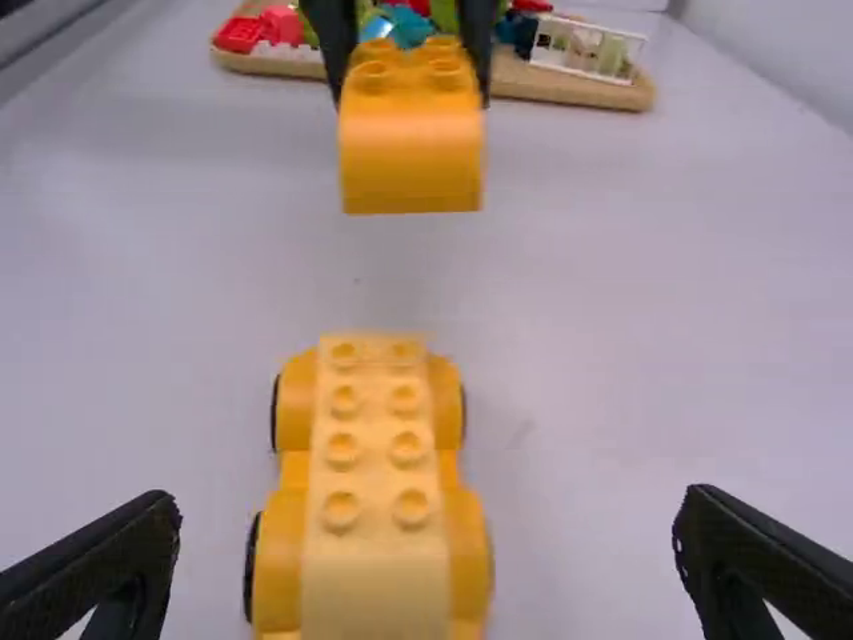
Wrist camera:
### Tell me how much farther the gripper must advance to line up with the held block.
5.4 centimeters

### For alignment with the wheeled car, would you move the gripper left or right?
left

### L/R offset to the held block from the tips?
left by 0.5 centimeters

